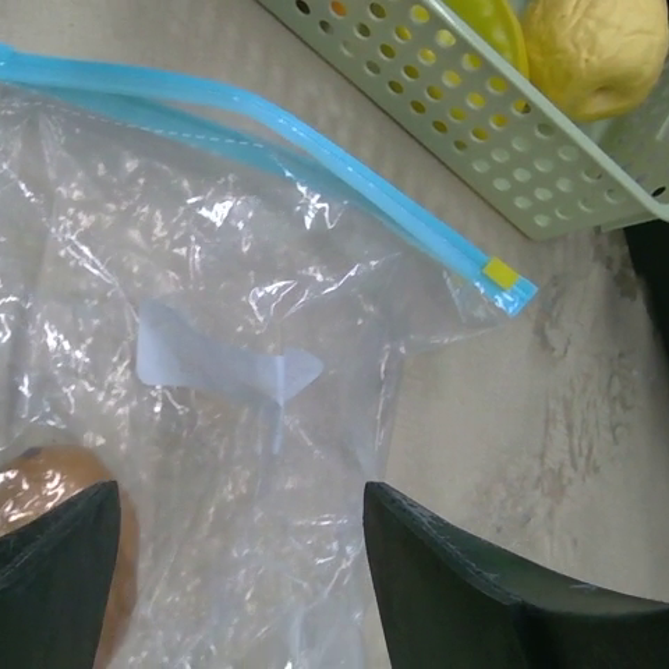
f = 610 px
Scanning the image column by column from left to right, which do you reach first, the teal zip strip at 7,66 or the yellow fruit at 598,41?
the teal zip strip
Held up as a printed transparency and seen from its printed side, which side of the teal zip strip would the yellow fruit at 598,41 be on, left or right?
right
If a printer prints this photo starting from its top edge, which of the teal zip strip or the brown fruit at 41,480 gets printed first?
the teal zip strip
